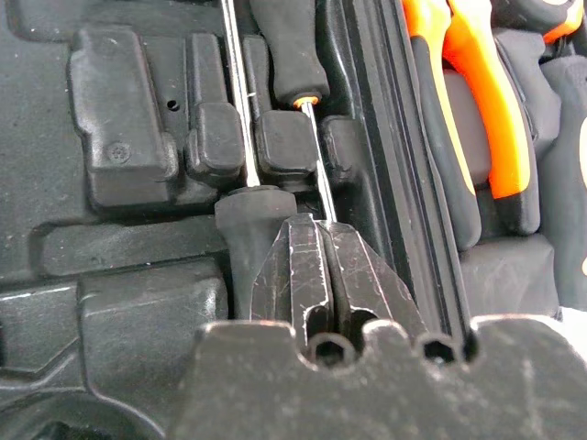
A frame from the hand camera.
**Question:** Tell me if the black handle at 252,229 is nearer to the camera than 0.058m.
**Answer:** no

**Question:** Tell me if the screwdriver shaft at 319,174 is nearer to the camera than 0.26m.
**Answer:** yes

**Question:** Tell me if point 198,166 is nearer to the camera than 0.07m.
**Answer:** no

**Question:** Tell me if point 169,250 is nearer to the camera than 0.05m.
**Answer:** no

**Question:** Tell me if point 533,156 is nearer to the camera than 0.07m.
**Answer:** no

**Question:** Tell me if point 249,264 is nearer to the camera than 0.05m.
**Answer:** no

